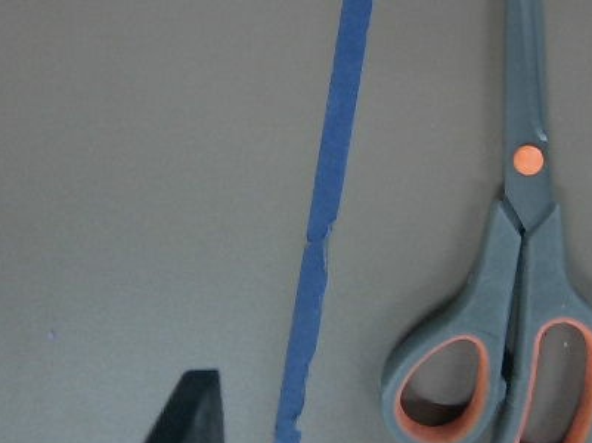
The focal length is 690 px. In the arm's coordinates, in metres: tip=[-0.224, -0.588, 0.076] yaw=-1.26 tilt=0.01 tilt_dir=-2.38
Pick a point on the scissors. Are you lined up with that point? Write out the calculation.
Scissors: pixel (517, 276)
Spot straight below the gripper: (409, 269)
Offset right in the picture ≈ 0.037 m
Offset up in the picture ≈ -0.002 m
Picture right, in the arm's axes = (cos(yaw), sin(yaw)) = (cos(-1.26), sin(-1.26)) = (0.306, -0.952)
Picture up, in the arm's axes = (-sin(yaw), cos(yaw)) = (0.952, 0.306)
Move = offset right × picture right + offset up × picture up = 0.037 × (0.306, -0.952) + (-0.002) × (0.952, 0.306) = (0.009, -0.036) m
New position = tip + move = (-0.224, -0.588) + (0.009, -0.036) = (-0.215, -0.624) m
Distance to move = √(0.009² + (-0.036)²) = 0.037 m
Lined up (within 0.02 m)? 0.037 ≥ 0.02, so no
